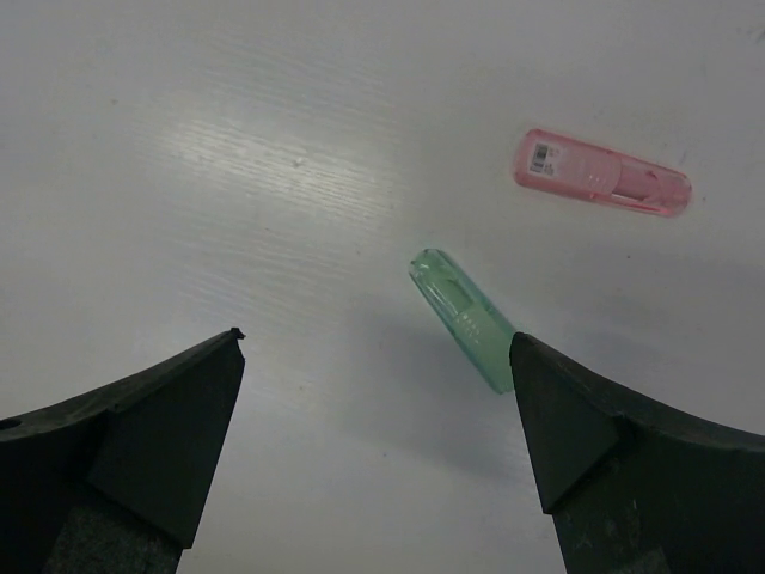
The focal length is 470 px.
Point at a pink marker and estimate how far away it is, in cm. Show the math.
Position in the image: (603, 173)
Edges: (517, 153), (689, 200)
Apparent size = sqrt((689 - 517)**2 + (200 - 153)**2) = 178 px
Real size ~ 8.6 cm
Depth = focal length * real size / apparent size = 470 * 8.6 / 178 = 22.7 cm
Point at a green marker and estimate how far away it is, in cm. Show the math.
Position in the image: (466, 321)
Edges: (451, 333), (491, 302)
Apparent size = sqrt((491 - 451)**2 + (333 - 302)**2) = 51 px
Real size ~ 2.6 cm
Depth = focal length * real size / apparent size = 470 * 2.6 / 51 = 24.0 cm
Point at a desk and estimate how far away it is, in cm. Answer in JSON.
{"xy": [179, 144], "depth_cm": 25.5}
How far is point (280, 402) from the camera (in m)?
0.264
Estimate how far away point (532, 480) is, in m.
0.254
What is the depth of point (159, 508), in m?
0.098
